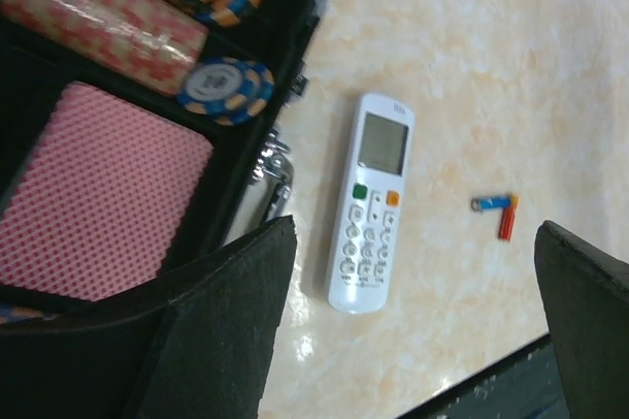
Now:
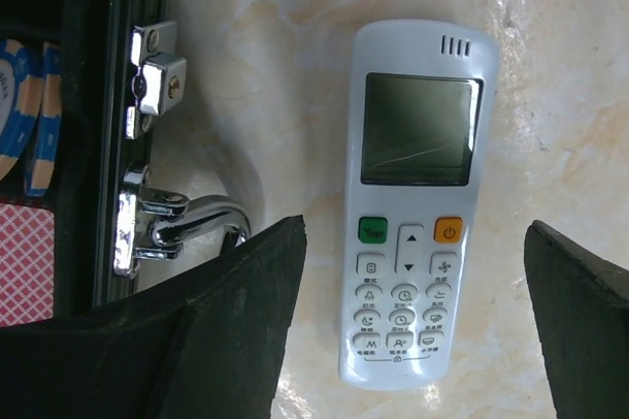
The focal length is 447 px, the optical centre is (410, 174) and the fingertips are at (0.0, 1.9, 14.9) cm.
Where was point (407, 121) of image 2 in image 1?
[379, 139]
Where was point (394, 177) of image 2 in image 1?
[371, 165]
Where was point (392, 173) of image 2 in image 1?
[371, 163]
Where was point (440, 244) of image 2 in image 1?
[389, 206]
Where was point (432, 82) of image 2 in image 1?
[390, 122]
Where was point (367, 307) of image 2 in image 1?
[351, 242]
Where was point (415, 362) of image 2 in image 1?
[370, 289]
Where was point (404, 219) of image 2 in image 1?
[374, 188]
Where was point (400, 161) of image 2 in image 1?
[374, 159]
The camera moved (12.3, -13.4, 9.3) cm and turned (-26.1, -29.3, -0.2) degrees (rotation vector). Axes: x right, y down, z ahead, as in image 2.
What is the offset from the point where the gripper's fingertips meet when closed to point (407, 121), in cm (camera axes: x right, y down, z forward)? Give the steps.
In image 1: (379, 139)
Lens distortion: small
Without the rotation = (379, 139) rotated by (26.1, 29.3, 0.2) degrees = (643, -114)
Parallax in x = 643 - 407 = 236 px
Pixels from centre = 643 - 410 = 233 px
Depth = (focal length * move right - pixels from centre * move ahead) / parallax = (447 * 12.3 - 233 * 9.3) / 236 = (5498.1 - 2166.9) / 236 = 3331.2 / 236 = 14.1 cm
Right of the camera = (x - centre x) * depth / focal length = (407 - 410) * 14.1 / 447 = -0.1 cm
Down from the camera = (y - centre y) * depth / focal length = (121 - 174) * 14.1 / 447 = -1.7 cm
From the fingertips = (right, down, depth) - fingertips = (-0.1, -1.7, 14.1) - (0.0, 1.9, 14.9) = (-0.1, -3.6, -0.8) cm
Between the fingers? no
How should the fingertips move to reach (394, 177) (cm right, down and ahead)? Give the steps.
In image 1: (371, 165)
Lens distortion: small
Without the rotation = (371, 165) rotated by (26.1, 29.3, 0.2) degrees = (629, -74)
Parallax in y = -74 - 177 = -251 px
Pixels from centre = -74 - 174 = -248 px
Depth = (focal length * move down - pixels from centre * move ahead) / parallax = (447 * (-13.4) - (-248) * 9.3) / (-251) = (-5989.8 - (-2306.4)) / (-251) = -3683.4 / (-251) = 14.7 cm
Right of the camera = (x - centre x) * depth / focal length = (394 - 410) * 14.7 / 447 = -0.5 cm
Down from the camera = (y - centre y) * depth / focal length = (177 - 174) * 14.7 / 447 = 0.1 cm
From the fingertips = (right, down, depth) - fingertips = (-0.5, 0.1, 14.7) - (0.0, 1.9, 14.9) = (-0.5, -1.8, -0.2) cm
Between the fingers? maybe
